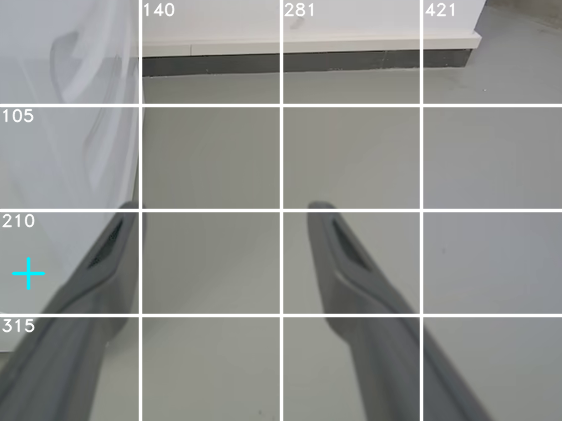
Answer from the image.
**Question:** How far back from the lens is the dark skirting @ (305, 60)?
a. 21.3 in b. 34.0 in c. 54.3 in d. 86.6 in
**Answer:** b. 34.0 in

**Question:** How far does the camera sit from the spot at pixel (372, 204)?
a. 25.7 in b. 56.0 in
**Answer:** a. 25.7 in

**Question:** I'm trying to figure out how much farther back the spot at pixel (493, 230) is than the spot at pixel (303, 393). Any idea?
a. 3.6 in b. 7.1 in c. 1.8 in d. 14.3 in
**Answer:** b. 7.1 in

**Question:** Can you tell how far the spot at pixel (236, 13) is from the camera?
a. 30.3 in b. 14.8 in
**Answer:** a. 30.3 in

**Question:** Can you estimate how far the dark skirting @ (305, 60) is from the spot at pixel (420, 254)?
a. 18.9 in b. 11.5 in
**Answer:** a. 18.9 in

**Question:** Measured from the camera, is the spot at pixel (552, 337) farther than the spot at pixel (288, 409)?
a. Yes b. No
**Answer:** a. Yes

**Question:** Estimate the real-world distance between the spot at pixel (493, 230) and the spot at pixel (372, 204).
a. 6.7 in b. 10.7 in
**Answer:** a. 6.7 in

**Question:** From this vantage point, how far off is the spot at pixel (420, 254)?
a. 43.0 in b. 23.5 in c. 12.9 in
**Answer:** b. 23.5 in

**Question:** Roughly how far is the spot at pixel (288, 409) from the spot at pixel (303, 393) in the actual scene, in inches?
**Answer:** 0.9 in

